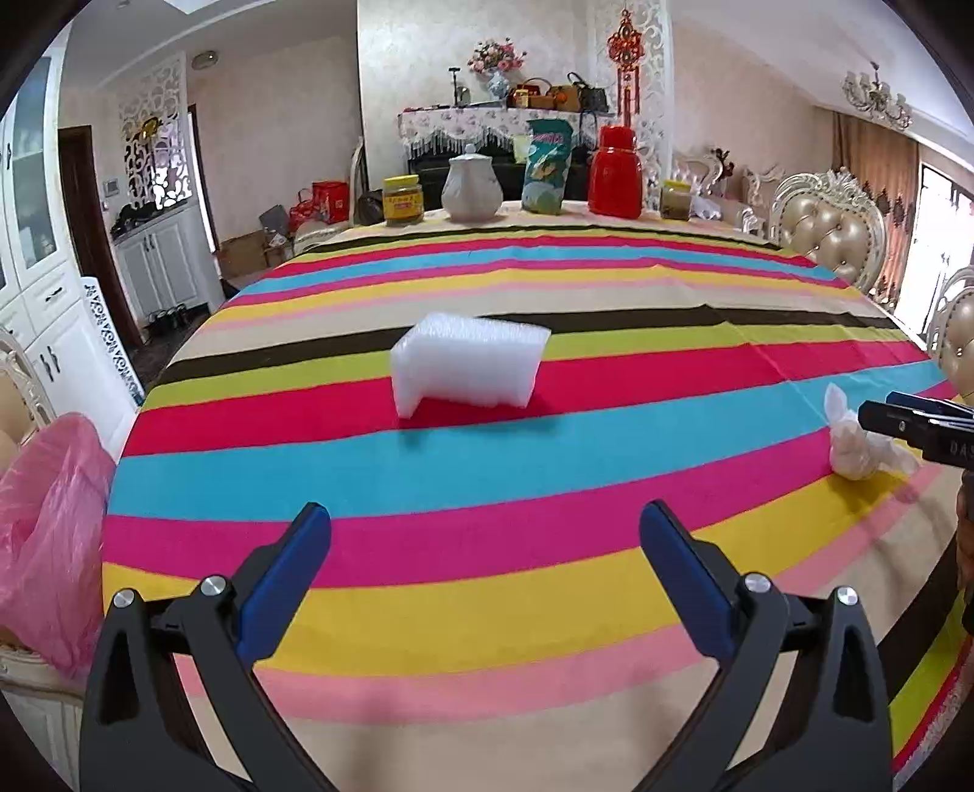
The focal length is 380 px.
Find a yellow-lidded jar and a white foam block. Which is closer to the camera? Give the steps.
Yellow-lidded jar: at (402, 200), depth ~ 70.1 cm
White foam block: at (469, 368), depth ~ 23.6 cm
Compare the depths: 23.6 < 70.1
Answer: white foam block
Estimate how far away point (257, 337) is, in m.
0.359
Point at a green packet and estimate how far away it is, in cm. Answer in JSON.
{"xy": [548, 167], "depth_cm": 71.6}
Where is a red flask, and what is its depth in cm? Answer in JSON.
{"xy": [616, 170], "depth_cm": 71.9}
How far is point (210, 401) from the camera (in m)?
0.272
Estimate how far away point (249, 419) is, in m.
0.251
